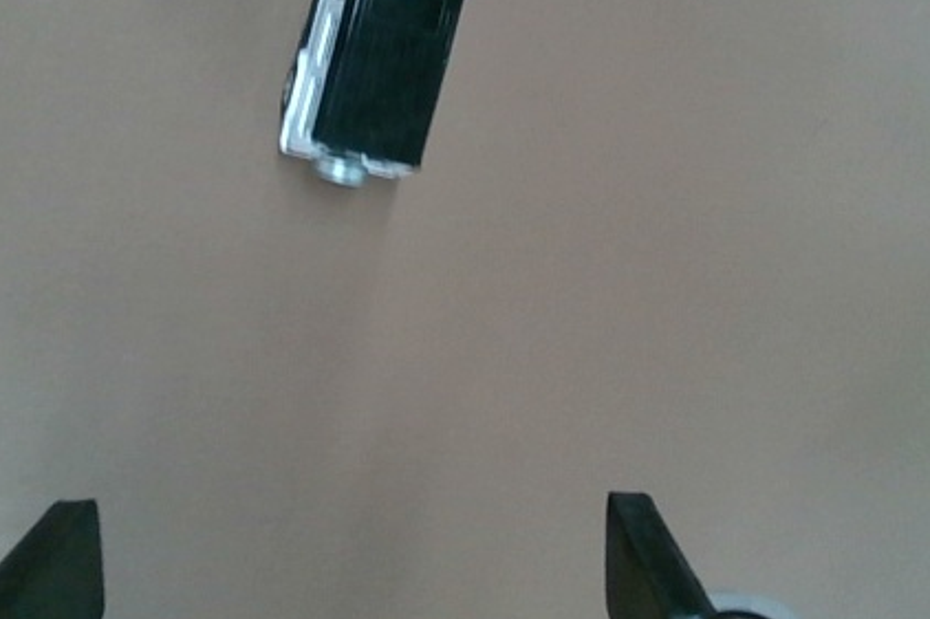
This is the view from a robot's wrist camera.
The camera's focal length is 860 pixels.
Question: Tell me the along-axis distance from the gripper's tips to the jeep seen at (380, 34).
Answer: ~6.5 in

Question: Where is the jeep seen at (380, 34) vertically relative to where my hand is pointing, in the wrist camera image?
Answer: 4.2 in up

